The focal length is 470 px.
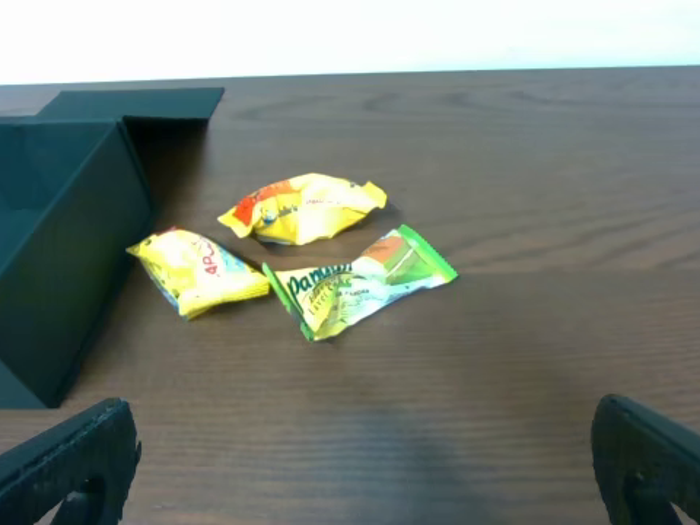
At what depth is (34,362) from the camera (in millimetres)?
246

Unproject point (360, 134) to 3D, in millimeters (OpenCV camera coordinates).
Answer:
(11, -126, 468)

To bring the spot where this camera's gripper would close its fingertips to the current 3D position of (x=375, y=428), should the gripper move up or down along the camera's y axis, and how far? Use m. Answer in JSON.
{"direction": "down", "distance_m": 0.052}

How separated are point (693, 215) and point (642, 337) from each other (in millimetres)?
148

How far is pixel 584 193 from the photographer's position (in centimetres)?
38.5

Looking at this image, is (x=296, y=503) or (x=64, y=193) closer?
(x=296, y=503)

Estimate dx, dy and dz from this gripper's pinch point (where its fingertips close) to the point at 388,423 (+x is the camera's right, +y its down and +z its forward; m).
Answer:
(0.019, 0.050, 0.152)

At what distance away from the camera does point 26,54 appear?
0.587 metres

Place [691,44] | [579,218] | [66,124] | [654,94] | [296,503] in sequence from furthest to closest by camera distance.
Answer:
[691,44] > [654,94] > [579,218] > [66,124] > [296,503]

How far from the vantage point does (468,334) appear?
0.287 m

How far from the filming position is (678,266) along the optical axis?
0.322 metres

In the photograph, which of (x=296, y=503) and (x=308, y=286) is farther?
(x=308, y=286)

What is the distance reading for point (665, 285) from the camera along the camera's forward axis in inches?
12.20

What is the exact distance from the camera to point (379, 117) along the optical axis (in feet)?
1.614

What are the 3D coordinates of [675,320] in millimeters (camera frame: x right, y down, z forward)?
(202, 36, 289)

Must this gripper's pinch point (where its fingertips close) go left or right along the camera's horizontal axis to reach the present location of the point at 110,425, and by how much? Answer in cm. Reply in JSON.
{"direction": "left", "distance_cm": 4.6}

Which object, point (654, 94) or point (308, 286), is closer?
point (308, 286)

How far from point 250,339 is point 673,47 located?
1.980ft

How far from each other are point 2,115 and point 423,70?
0.488m

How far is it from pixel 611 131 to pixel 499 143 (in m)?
0.115

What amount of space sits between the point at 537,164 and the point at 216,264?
296 mm

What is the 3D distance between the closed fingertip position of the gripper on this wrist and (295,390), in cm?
17.5

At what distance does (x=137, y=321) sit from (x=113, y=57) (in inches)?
17.23

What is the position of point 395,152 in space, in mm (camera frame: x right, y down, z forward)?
(43, -103, 440)

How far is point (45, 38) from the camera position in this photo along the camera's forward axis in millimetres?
573

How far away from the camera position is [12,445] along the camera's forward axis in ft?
0.808

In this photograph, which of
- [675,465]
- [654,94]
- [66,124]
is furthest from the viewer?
[654,94]
